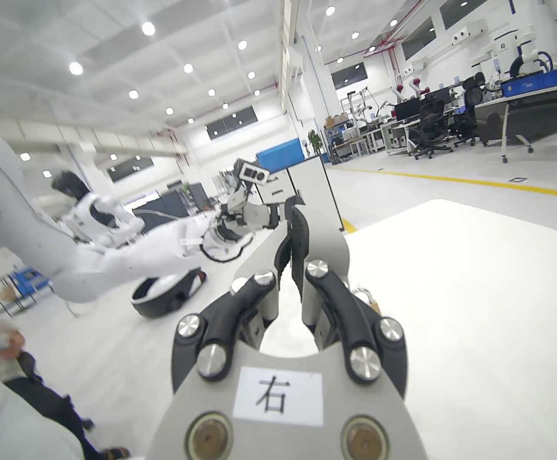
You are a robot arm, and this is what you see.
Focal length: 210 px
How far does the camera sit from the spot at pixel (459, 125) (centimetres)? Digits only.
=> 360
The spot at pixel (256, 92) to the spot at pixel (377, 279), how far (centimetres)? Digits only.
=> 740
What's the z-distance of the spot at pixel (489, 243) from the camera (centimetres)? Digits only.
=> 35
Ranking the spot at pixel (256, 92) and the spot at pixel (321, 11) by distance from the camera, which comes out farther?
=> spot at pixel (256, 92)
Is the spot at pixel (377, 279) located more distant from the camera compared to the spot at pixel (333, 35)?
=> No.
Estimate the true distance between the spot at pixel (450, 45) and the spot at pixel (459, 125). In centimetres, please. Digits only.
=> 352
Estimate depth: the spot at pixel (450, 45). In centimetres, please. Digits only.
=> 506
